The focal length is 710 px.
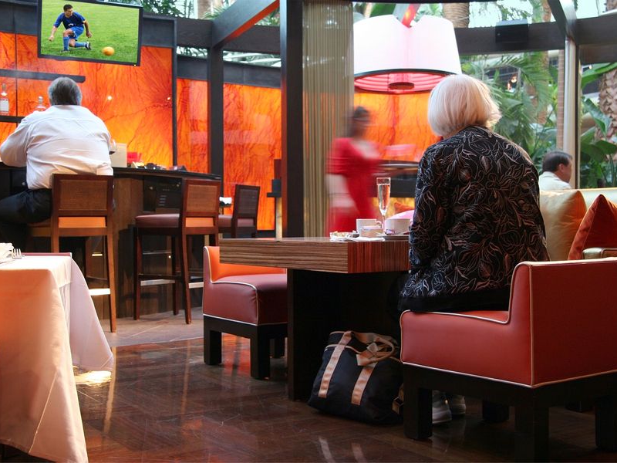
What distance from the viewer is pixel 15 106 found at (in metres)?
9.27

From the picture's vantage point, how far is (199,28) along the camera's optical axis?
31.4 ft

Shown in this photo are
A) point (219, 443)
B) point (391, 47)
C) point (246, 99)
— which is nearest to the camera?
point (219, 443)

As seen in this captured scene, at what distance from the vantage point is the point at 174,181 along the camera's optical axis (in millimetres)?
6449

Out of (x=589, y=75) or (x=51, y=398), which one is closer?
(x=51, y=398)

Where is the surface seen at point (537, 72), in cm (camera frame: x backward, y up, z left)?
(-1274, 285, -411)

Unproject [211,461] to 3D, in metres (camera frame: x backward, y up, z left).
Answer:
(-2.38, -0.77, 0.32)

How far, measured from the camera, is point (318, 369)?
3.27 metres

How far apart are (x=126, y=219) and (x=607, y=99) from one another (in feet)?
29.7

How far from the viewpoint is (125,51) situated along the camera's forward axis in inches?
341

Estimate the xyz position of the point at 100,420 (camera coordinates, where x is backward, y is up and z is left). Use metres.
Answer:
(-2.91, -0.77, 0.85)

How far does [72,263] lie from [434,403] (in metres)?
1.56

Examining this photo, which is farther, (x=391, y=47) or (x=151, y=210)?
(x=151, y=210)

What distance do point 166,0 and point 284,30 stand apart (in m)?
6.34

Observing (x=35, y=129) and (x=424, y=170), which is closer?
(x=424, y=170)

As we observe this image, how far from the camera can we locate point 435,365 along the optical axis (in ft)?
8.25

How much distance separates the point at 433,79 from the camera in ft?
20.6

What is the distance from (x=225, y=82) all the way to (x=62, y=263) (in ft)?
29.2

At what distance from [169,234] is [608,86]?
8.99m

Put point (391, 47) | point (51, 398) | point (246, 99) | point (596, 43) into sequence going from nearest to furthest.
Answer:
1. point (51, 398)
2. point (391, 47)
3. point (596, 43)
4. point (246, 99)

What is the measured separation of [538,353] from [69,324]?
178cm

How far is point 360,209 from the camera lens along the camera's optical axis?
4.43 meters

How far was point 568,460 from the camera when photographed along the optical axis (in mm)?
2395
